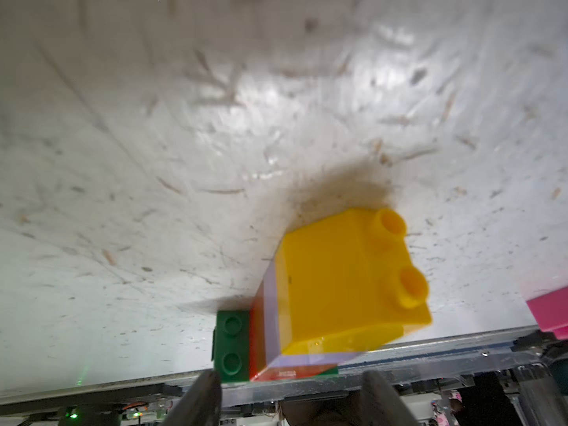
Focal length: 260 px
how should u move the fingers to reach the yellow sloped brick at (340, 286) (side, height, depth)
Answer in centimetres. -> Right by 1.3 centimetres, then up by 4.6 centimetres, then back by 0.6 centimetres.
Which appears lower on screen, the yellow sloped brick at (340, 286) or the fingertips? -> The fingertips.
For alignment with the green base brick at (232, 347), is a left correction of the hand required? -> Yes.
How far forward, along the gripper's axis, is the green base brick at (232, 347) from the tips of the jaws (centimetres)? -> 2.9 centimetres.
